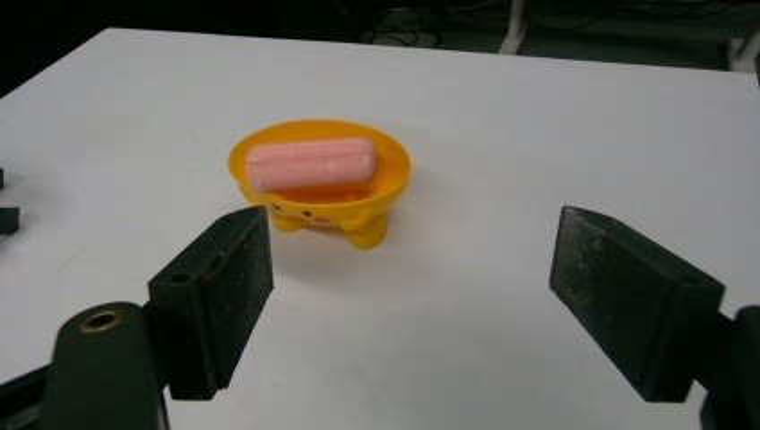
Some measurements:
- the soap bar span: 7 cm
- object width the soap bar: 3 cm
